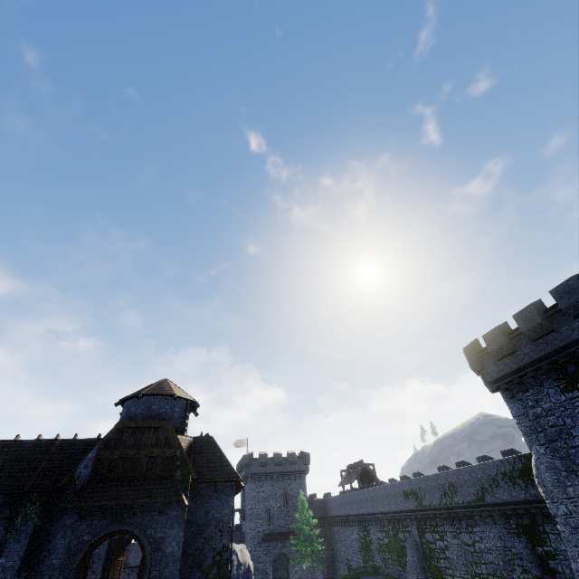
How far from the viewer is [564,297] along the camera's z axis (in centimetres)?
1548

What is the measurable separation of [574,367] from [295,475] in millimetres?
45896

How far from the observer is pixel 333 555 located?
4616cm

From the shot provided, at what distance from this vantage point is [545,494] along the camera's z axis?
15.8 m

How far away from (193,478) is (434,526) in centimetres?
2459

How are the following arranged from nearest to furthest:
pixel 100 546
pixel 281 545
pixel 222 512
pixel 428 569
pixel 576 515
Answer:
pixel 576 515, pixel 222 512, pixel 100 546, pixel 428 569, pixel 281 545

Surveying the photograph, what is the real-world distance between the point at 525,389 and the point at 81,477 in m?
26.3

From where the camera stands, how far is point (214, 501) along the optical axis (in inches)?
755

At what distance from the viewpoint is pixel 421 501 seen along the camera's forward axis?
1131 inches

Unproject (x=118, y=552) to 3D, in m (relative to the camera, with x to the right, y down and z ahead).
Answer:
(-13.00, 19.93, 21.95)

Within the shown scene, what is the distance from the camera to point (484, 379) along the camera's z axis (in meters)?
20.0

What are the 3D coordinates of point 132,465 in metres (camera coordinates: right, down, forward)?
(-9.18, 10.29, 16.94)

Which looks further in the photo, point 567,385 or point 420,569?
point 420,569

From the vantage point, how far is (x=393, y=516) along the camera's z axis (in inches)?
1287

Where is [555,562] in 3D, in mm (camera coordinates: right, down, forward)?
(16610, 17062, 18109)

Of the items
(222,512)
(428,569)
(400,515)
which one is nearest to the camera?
(222,512)

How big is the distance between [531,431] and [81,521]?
2556 centimetres

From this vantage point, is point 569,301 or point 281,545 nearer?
point 569,301

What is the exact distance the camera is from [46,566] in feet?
45.0

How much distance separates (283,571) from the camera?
1880 inches

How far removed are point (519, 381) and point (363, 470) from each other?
34816mm

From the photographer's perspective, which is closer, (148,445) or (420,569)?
(148,445)

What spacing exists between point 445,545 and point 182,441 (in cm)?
2537
